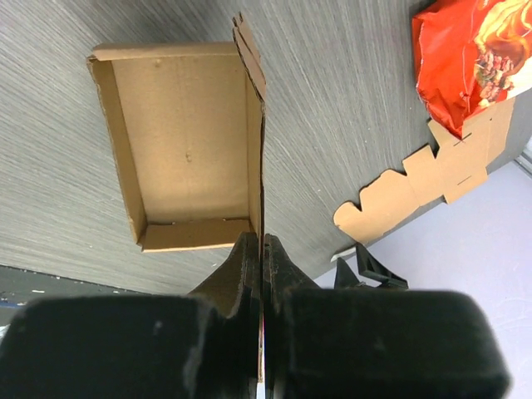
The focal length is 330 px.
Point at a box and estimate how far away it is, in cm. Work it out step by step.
Position in the image: (184, 104)
Opposite edges: (170, 44), (215, 246)
Size in pixels = √((215 − 170)² + (246 − 44)²) = 207 px
Real size ≈ 13.3 cm
Depth = focal length × real size / size in pixels = 330 × 13.3 / 207 = 21.2 cm
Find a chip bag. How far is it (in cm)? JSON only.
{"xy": [471, 43], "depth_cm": 32.1}
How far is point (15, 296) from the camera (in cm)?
34.8
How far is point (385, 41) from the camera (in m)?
0.29
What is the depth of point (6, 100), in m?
0.20
